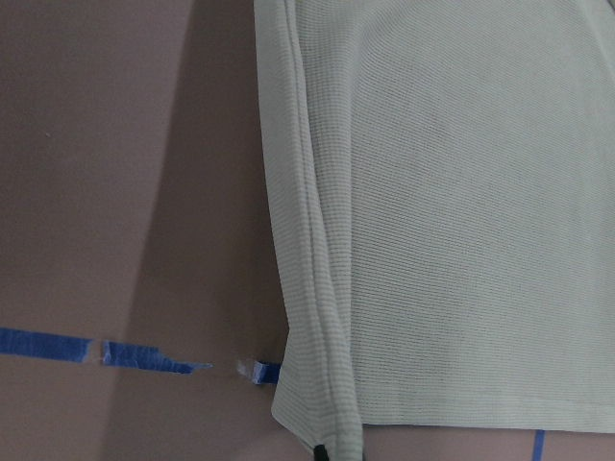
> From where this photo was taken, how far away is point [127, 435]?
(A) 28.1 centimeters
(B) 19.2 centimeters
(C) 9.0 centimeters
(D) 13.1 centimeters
B
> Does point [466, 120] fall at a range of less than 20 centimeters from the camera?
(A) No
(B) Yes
A
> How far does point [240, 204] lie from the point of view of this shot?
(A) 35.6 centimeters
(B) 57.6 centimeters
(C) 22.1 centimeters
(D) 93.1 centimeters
C
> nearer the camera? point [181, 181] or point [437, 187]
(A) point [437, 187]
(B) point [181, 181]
B
